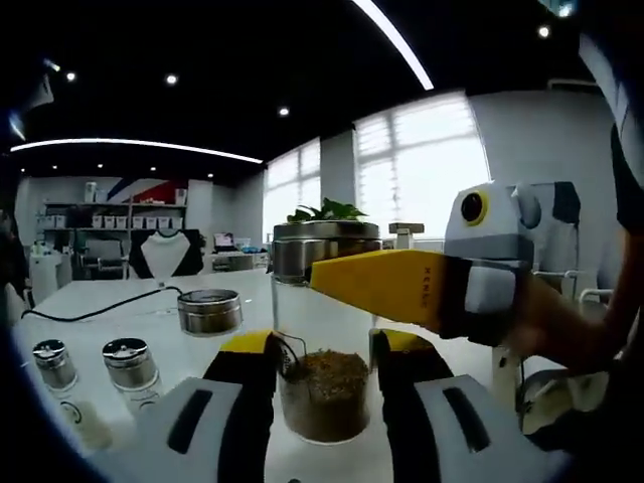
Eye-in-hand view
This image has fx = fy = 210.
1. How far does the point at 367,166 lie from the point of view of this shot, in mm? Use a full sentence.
In this image, the depth of the point at 367,166 is roughly 2680 millimetres.
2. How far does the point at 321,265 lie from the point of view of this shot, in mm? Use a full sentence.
In this image, the depth of the point at 321,265 is roughly 65 millimetres.
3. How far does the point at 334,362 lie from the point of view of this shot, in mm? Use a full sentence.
In this image, the depth of the point at 334,362 is roughly 84 millimetres.
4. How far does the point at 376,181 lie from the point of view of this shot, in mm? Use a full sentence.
In this image, the depth of the point at 376,181 is roughly 2598 millimetres.
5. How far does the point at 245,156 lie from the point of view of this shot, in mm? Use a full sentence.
In this image, the depth of the point at 245,156 is roughly 3552 millimetres.
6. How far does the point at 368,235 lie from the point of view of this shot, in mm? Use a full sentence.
In this image, the depth of the point at 368,235 is roughly 88 millimetres.
